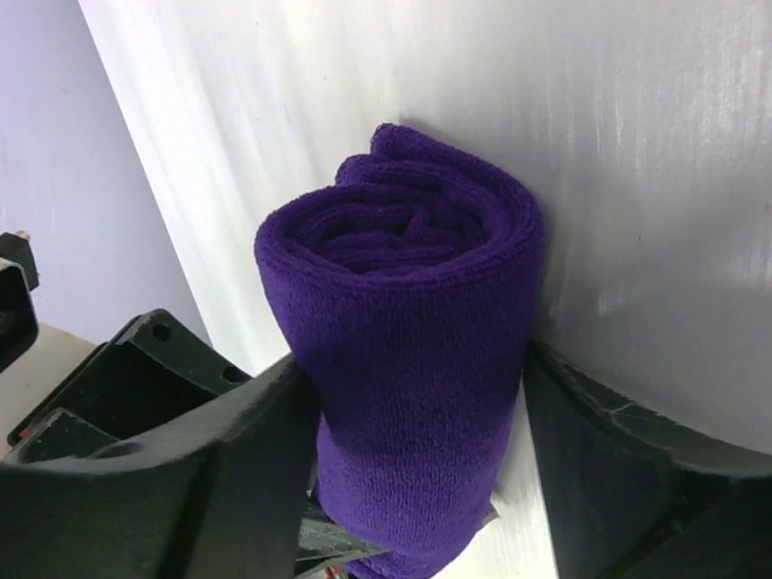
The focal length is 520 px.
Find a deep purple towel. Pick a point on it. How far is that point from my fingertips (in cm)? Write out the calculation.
Where the fingertips would meet: at (422, 350), depth ~ 15.0 cm
Deep purple towel: at (399, 253), depth ~ 12.9 cm
Forward = object depth - fingertip depth = 12.9 - 15.0 = -2.1 cm
Right of the fingertips ~ -0.5 cm
Down from the fingertips ~ -2.6 cm
Total distance = sqrt(forward**2 + right**2 + down**2) = sqrt((-2.1)**2 + (-0.5)**2 + (-2.6)**2) = 3.4 cm
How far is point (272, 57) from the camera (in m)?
0.22
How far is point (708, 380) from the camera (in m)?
0.11
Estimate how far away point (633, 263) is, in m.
0.11
